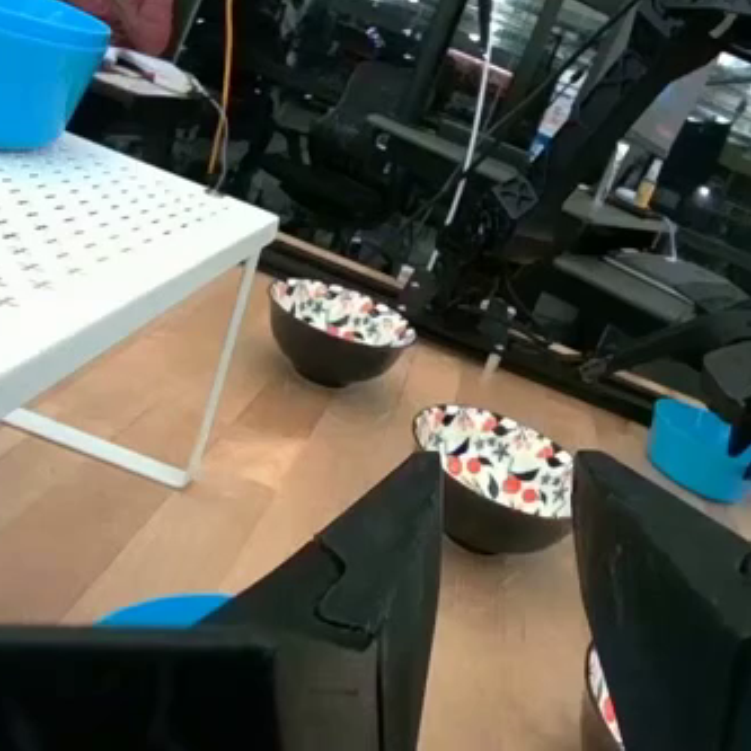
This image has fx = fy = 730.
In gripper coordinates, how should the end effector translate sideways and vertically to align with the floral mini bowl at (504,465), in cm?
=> 4.3 right, 18.6 down
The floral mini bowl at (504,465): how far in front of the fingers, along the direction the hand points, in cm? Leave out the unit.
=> 34.5
